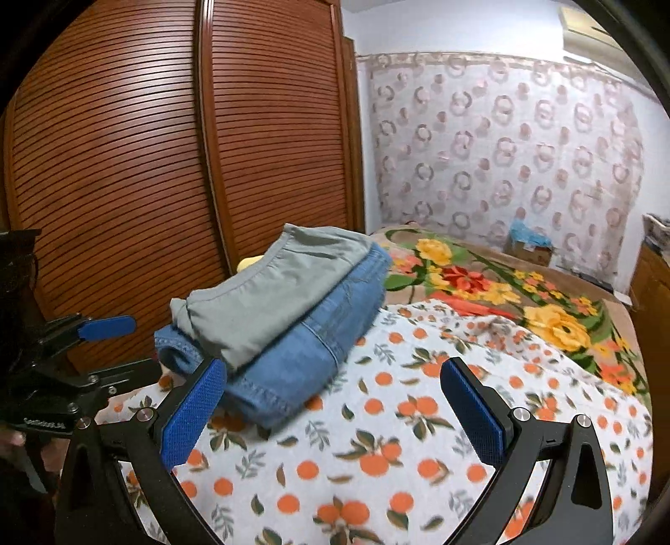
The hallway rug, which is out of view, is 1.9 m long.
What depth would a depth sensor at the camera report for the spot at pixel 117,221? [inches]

23.8 in

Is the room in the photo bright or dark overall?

Bright

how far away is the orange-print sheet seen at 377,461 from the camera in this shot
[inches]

8.3 in

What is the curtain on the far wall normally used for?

Covering a window

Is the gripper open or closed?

It is open

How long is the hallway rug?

The hallway rug is 1.9 m long.

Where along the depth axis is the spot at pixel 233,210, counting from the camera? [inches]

34.8 in

